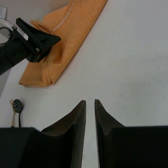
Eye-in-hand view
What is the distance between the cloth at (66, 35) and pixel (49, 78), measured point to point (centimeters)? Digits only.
16.2

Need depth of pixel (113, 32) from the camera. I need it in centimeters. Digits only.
37.7

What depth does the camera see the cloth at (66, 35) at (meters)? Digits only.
0.487

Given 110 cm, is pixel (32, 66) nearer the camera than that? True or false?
True.

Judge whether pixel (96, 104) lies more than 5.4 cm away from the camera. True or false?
True.

